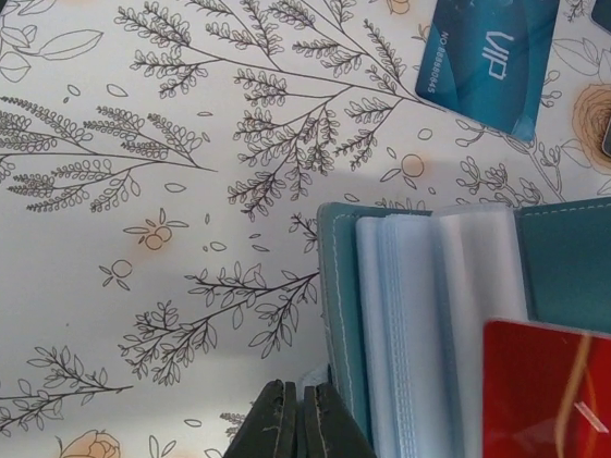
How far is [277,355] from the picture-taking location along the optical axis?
154 millimetres

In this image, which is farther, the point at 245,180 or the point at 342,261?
the point at 245,180

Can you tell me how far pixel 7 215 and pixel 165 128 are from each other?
5.5cm

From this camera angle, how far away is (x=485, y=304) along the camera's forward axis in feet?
0.39

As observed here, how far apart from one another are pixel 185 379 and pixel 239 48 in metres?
0.11

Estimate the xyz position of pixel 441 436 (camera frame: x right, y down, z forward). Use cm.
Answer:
(3.4, 5.2, 11.6)

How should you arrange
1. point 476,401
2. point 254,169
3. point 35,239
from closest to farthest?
point 476,401
point 35,239
point 254,169

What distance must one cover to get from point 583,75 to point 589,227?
111 mm

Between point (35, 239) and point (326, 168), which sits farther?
point (326, 168)

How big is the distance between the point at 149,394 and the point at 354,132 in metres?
0.11

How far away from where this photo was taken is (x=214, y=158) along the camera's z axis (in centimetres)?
15.8

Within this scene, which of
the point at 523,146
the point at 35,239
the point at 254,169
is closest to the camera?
the point at 35,239

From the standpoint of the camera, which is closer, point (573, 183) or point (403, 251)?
point (403, 251)

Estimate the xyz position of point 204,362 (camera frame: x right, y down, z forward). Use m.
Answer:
(-0.032, 0.042, 0.147)

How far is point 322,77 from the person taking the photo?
0.566ft

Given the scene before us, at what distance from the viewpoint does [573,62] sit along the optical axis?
0.20 metres

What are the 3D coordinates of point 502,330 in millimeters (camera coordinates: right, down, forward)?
(45, 23, 108)

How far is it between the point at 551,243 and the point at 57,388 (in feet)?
0.48

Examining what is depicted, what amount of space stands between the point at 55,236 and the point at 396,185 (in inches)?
4.57

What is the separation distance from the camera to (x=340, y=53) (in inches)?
6.92

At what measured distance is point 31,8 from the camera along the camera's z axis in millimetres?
150

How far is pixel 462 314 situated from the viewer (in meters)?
0.12

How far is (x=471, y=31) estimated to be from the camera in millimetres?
192
